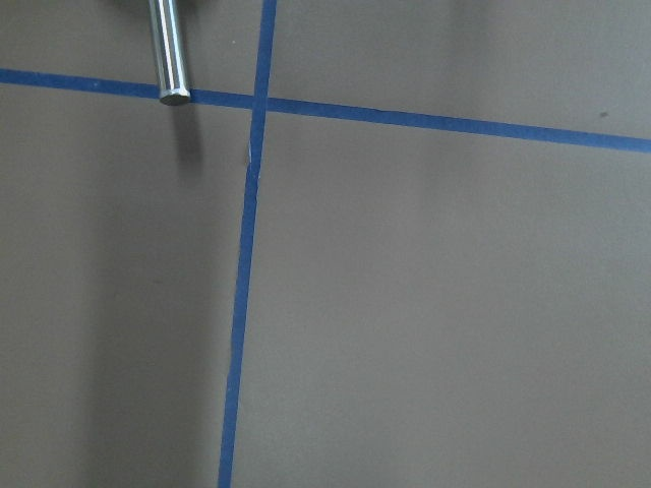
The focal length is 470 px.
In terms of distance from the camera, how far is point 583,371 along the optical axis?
0.37 m

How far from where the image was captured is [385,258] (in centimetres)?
35.5

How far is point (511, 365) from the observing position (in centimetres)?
36.4

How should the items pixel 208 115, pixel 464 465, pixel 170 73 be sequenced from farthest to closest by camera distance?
1. pixel 464 465
2. pixel 208 115
3. pixel 170 73

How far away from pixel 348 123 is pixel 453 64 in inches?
3.54

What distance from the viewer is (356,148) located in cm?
35.0

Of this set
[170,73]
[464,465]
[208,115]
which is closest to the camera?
[170,73]

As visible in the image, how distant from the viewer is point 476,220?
357mm

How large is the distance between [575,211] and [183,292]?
30.3 cm

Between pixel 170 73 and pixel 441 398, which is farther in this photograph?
pixel 441 398

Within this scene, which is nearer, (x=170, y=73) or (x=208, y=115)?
(x=170, y=73)

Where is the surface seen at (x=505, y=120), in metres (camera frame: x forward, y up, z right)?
(0.354, 0.092, 0.134)

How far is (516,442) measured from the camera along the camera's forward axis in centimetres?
36.7

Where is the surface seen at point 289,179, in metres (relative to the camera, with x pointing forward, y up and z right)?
(0.349, 0.047, -0.028)

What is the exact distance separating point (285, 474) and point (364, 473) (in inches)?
2.40

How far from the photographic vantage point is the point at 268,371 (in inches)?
13.98

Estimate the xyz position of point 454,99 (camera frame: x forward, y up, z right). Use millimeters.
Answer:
(352, 107, 95)

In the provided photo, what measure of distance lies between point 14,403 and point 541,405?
39.9 cm

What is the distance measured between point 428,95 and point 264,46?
12.6 centimetres

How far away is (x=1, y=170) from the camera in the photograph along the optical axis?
338 mm

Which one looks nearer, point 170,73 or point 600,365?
point 170,73

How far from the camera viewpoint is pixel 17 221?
341 millimetres

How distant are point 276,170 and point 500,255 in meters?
0.18
